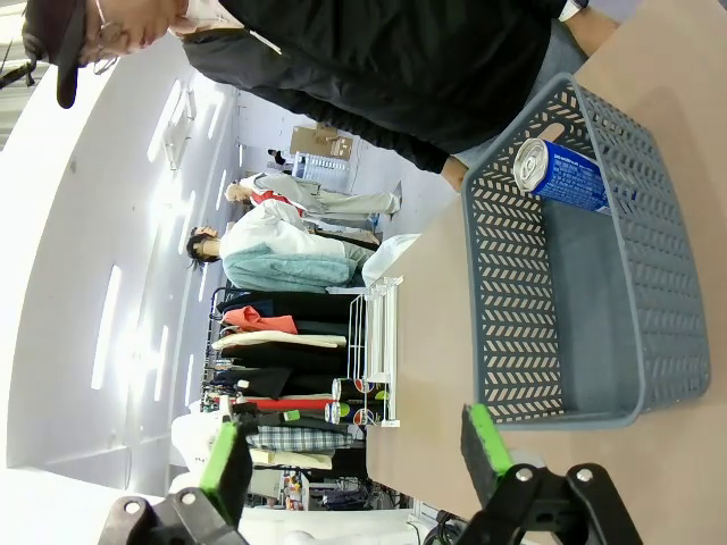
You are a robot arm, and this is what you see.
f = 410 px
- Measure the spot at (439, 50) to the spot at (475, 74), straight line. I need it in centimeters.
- approximately 7.5 cm
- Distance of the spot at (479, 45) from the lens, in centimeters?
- approximately 55.5 cm
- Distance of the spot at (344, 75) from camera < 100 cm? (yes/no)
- yes
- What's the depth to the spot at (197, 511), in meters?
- approximately 0.083 m
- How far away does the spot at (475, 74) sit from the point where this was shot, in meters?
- approximately 0.590 m
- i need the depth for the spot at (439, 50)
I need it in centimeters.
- approximately 55.8 cm
